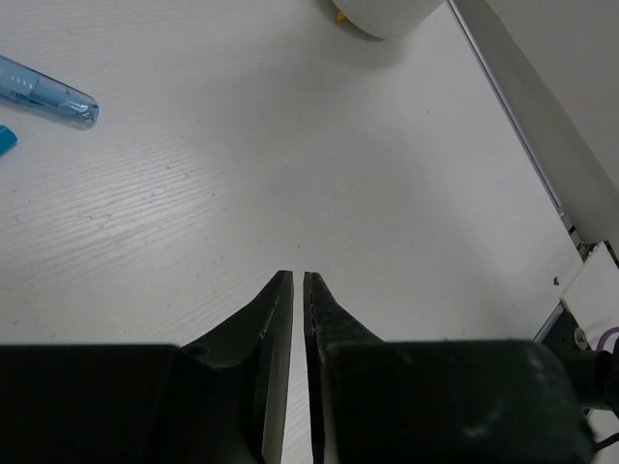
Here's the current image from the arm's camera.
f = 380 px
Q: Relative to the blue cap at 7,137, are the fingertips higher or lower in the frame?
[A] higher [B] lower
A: B
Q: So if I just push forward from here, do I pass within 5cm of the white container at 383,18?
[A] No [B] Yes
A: A
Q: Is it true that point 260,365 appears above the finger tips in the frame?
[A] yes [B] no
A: B
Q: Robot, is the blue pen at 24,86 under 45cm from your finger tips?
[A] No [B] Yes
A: B
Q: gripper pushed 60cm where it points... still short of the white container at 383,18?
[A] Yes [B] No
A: B
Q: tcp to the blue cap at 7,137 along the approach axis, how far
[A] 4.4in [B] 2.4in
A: A
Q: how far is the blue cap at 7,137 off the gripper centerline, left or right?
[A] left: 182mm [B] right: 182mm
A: A
